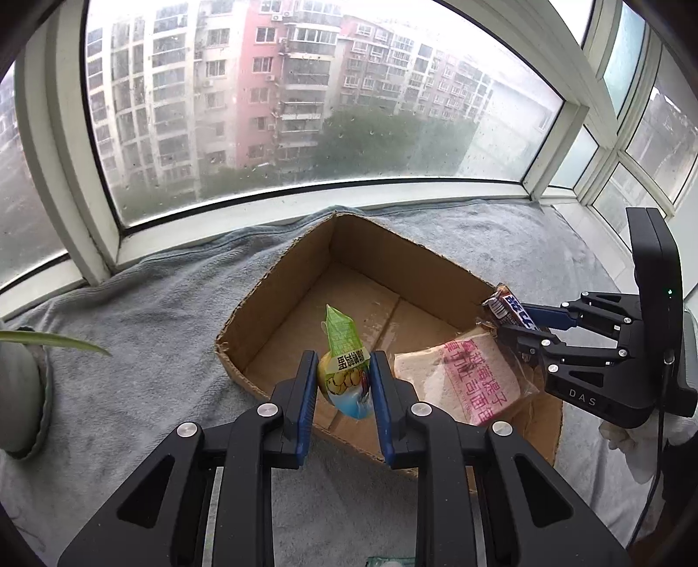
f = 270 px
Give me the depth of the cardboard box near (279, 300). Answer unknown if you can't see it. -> roughly 20.3 centimeters
